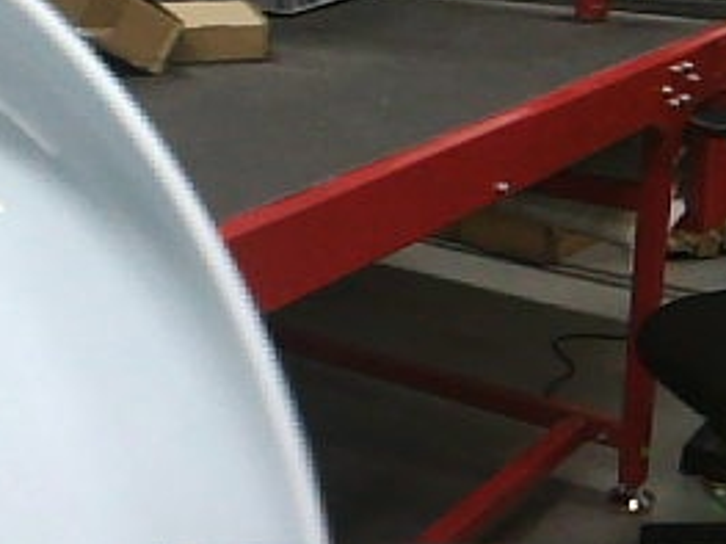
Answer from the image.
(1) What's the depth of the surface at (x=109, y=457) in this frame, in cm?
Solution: 14.2 centimeters or so.
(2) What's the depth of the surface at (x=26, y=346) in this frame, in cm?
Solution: 14.5 centimeters or so.
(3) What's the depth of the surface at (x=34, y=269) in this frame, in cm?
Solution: 14.6 centimeters or so.
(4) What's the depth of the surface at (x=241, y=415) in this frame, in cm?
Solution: 14.0 centimeters or so.
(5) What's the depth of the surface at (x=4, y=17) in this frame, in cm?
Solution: 13.5 centimeters or so.
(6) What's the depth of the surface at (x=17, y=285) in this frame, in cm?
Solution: 14.5 centimeters or so.
